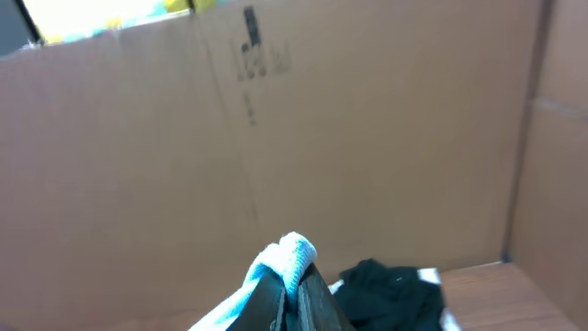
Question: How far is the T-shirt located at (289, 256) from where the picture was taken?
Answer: 84 millimetres

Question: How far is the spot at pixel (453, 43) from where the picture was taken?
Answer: 593 millimetres

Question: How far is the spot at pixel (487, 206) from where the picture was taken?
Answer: 770 millimetres

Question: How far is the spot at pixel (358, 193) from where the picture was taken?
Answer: 731 millimetres

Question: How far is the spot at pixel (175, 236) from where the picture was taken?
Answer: 754 millimetres

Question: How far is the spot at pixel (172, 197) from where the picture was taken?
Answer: 703 millimetres

